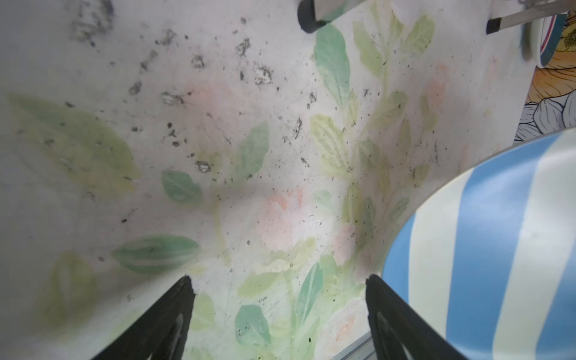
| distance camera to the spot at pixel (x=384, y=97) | 6.9 inches |
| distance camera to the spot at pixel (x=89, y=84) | 3.0 inches |
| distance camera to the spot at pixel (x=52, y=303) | 3.2 inches |
